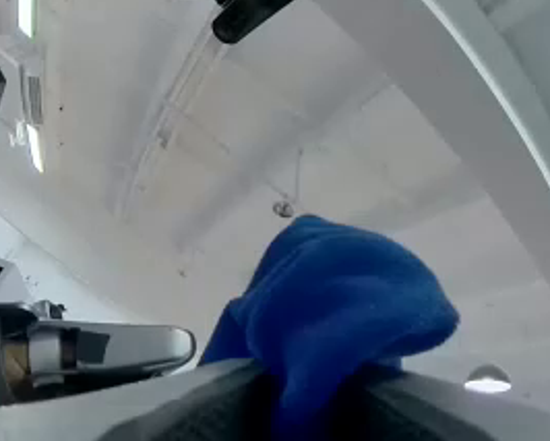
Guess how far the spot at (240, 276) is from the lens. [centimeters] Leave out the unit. 527.3
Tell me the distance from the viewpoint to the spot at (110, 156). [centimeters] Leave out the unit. 413.2
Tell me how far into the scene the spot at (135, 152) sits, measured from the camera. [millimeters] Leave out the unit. 3873
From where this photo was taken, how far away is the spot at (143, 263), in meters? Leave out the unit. 5.712
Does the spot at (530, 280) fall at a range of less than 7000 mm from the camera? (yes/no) yes
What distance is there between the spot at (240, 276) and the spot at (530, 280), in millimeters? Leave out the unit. 4254
